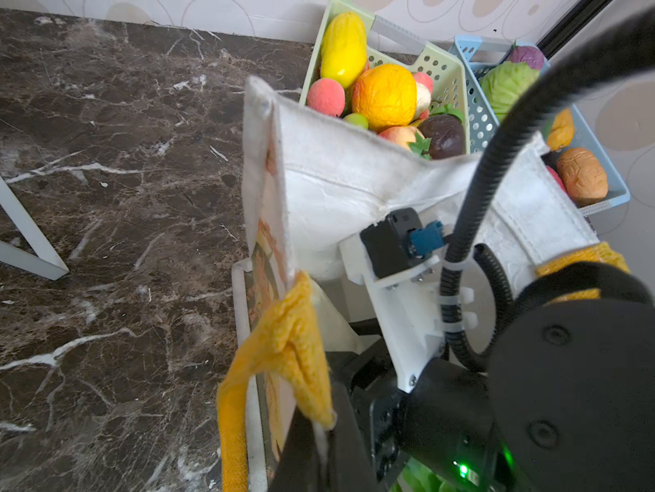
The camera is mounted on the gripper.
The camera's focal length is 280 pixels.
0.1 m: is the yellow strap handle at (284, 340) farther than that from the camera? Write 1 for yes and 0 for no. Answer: 0
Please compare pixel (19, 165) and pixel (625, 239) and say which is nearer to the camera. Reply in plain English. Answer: Pixel (19, 165) is closest.
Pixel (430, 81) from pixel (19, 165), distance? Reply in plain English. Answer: Roughly 0.498 m in a straight line.
